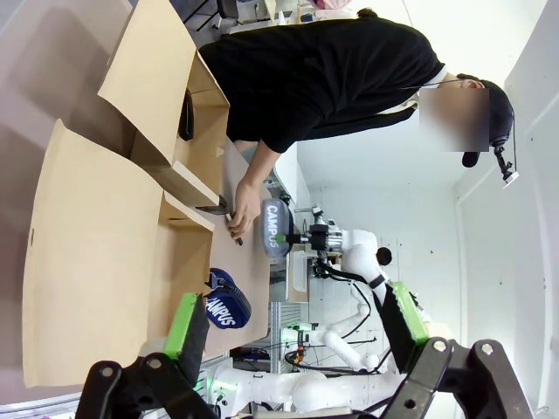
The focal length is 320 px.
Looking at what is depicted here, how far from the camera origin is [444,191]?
11.503 ft

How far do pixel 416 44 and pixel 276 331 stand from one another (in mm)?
1932

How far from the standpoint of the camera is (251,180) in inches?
32.68

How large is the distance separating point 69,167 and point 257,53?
62.6cm

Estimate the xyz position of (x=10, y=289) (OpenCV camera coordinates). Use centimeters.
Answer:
(-28.7, 8.0, 24.4)

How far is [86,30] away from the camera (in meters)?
0.34

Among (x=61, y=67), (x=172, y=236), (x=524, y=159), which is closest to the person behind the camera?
(x=61, y=67)

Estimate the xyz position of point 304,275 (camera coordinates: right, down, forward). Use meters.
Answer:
(0.202, 0.493, 2.512)

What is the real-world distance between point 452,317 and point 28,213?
12.619 ft

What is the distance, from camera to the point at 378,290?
104.6 centimetres

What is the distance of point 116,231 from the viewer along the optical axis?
0.32 meters

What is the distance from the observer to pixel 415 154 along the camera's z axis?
10.031 feet

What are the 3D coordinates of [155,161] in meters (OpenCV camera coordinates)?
(-0.182, -0.077, 0.439)

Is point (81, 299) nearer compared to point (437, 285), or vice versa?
point (81, 299)

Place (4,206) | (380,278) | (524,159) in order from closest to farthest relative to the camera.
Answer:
(4,206)
(380,278)
(524,159)

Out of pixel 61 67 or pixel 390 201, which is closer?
pixel 61 67

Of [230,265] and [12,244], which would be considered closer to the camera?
[12,244]

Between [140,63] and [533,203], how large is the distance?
286.1 centimetres

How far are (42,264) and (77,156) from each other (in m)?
0.11

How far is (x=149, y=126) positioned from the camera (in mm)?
362

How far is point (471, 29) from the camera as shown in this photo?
5.761 ft

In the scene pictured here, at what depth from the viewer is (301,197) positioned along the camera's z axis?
2.50 meters

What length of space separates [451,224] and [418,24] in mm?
2386
